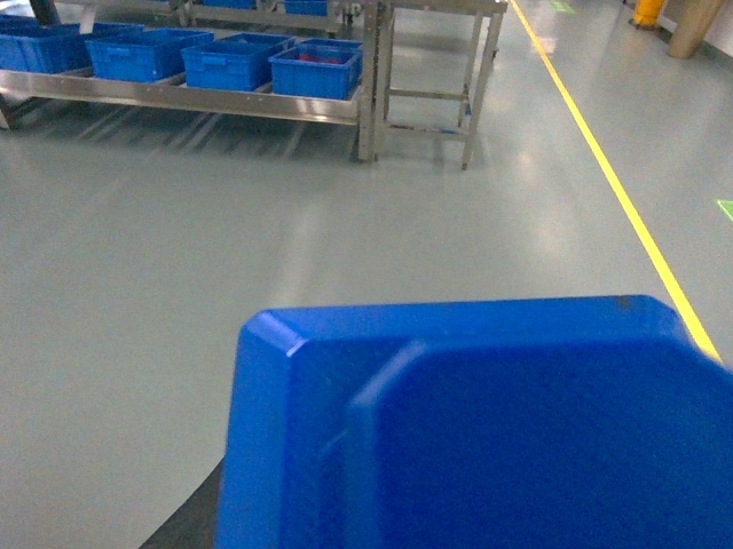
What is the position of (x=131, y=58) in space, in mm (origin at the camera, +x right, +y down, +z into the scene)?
(-1122, -1030, 2095)

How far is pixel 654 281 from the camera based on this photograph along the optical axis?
71.34 inches

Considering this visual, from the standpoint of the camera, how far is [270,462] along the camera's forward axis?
0.06 m

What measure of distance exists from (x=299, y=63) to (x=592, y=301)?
2.20 metres

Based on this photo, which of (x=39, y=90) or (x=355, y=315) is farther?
(x=39, y=90)

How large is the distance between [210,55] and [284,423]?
236.1cm

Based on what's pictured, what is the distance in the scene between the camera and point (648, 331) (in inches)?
2.44

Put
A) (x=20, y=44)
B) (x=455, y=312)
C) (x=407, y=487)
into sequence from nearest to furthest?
(x=407, y=487), (x=455, y=312), (x=20, y=44)

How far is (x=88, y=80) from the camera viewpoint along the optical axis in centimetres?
208.5

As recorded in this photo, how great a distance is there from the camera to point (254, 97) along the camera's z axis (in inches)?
82.30

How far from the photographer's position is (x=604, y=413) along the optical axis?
0.06 meters

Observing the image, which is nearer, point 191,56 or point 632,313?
point 632,313

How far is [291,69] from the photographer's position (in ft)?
6.66

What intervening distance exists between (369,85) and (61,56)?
4.653 ft

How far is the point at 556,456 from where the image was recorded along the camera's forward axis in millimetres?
55

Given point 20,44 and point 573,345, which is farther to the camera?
point 20,44

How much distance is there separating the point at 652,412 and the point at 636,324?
13 millimetres

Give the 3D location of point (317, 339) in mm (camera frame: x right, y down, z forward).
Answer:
(-9, 8, 69)

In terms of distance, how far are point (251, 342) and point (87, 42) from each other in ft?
8.56

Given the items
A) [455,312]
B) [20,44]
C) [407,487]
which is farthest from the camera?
[20,44]

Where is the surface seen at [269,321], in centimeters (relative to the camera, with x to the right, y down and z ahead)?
(-1.7, 0.6, 7.4)

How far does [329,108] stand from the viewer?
6.855ft

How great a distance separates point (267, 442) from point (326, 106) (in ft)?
7.21
